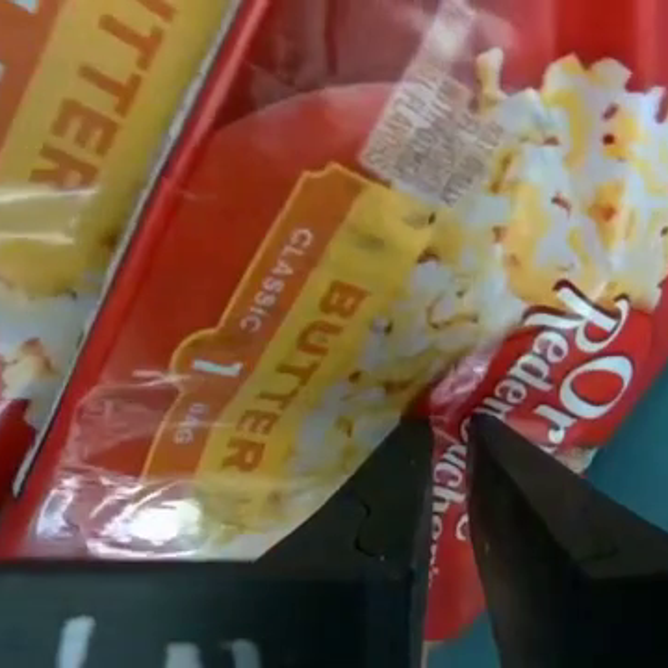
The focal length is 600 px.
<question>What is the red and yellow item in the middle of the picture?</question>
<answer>A packet of butter popcorn</answer>
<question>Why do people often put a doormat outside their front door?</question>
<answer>It lets people wipe dirt off their shoes before they come inside.</answer>
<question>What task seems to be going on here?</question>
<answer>Picking up a snack packet</answer>
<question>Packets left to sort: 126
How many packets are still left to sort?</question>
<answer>There are 126 packets left to sort.</answer>
<question>Estimate the sideways and vertical offset of the popcorn bag at <533, 223> from the gripper's line of sight. Give it in millimeters.</question>
<answer>right 12, up 40</answer>
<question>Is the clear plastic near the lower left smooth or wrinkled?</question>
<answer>The clear plastic there is wrinkled.</answer>
